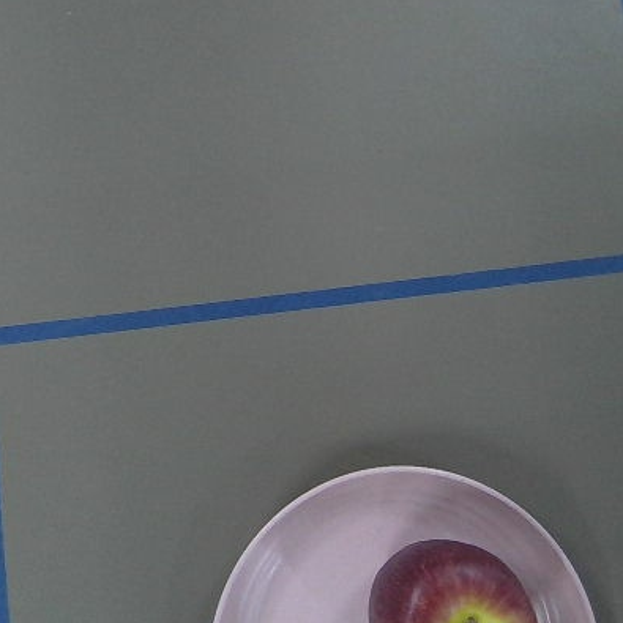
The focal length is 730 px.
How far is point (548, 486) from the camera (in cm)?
40.8
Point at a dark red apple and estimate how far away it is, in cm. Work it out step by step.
Location: (450, 611)
Endpoints: (369, 614), (533, 614)
Size in the image = 533 - 369 = 164 px
Actual size ~ 7.4 cm
Depth = focal length * actual size / size in the image = 730 * 7.4 / 164 = 32.9 cm
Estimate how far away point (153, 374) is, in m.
0.411
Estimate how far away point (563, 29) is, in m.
0.438
